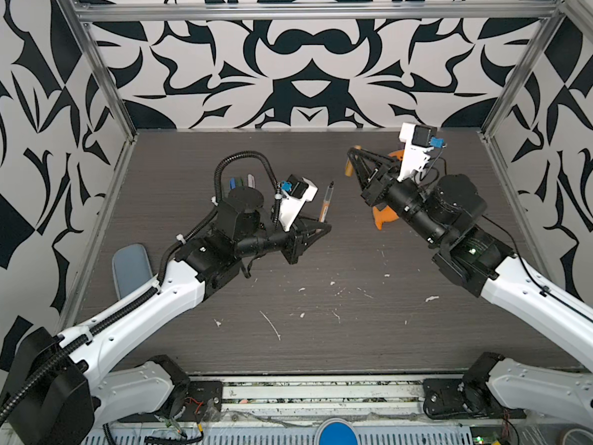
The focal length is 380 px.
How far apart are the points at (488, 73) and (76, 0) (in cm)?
115.3
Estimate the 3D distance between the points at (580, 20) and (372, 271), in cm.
75.4
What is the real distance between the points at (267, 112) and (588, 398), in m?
1.015
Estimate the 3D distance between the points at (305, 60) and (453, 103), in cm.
50.4
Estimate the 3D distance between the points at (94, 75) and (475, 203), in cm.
105.8
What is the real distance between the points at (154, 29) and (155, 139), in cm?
37.0
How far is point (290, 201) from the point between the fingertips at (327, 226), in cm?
12.5
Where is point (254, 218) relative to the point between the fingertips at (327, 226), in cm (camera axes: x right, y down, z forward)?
-12.6, -3.3, -13.8
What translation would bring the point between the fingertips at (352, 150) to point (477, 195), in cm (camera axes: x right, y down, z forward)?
14.4, 7.0, -15.4
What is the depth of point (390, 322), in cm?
85.6
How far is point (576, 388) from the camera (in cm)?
51.0
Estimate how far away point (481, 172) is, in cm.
115.4
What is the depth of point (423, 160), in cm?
58.6
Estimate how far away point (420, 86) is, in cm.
117.2
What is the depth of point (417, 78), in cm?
115.8
